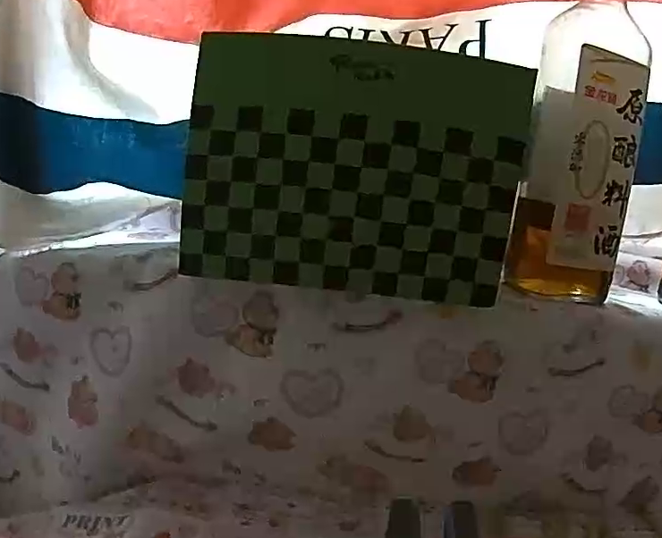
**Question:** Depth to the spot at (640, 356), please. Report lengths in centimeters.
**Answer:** Roughly 30.5 centimeters from the viewpoint.

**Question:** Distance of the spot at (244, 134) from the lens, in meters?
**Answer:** Estimated at 0.276 meters.

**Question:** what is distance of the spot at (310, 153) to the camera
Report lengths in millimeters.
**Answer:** 276 millimeters.

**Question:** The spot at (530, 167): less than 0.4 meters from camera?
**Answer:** yep

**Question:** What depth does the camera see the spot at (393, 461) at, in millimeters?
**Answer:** Estimated at 324 millimeters.

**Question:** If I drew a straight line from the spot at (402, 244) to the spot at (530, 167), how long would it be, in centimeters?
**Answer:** Just about 10.4 centimeters.

